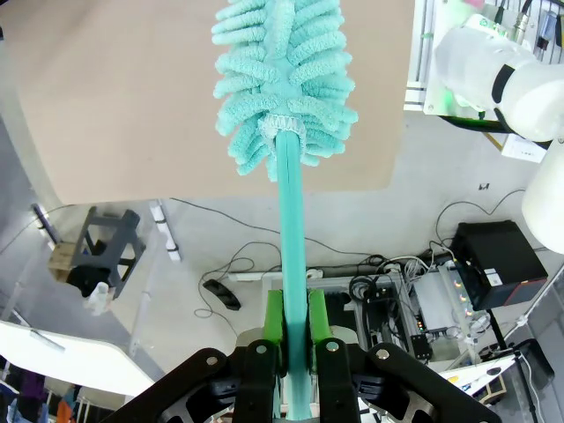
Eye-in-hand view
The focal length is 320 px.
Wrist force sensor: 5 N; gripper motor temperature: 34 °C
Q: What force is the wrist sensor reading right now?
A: The wrist force sensor reads 5 N.
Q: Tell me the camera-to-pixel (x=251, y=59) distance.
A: roughly 12.3 centimeters
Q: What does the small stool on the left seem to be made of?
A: Gray plastic
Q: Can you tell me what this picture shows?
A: A gripper with green fingertips holds a teal fluffy duster by its handle above a tan surface, with a gray stool, cables and electronic equipment on the floor below.
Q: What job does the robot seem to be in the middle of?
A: Holding a duster, perhaps to clean
